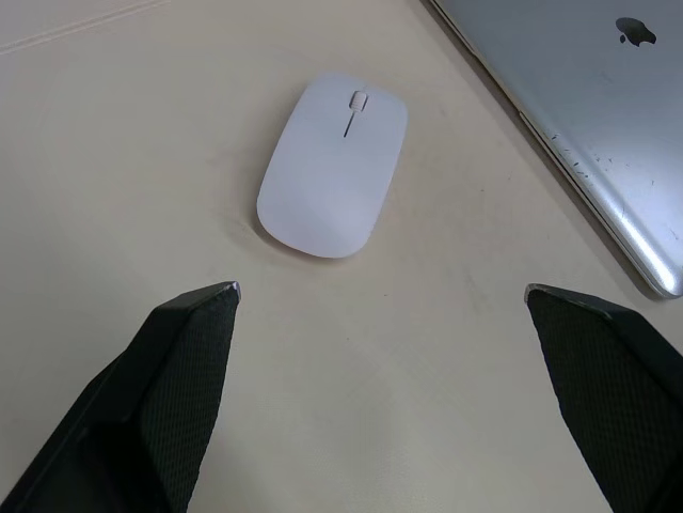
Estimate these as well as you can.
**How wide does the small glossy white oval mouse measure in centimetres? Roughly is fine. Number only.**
5

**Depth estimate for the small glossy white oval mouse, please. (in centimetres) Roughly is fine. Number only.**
19

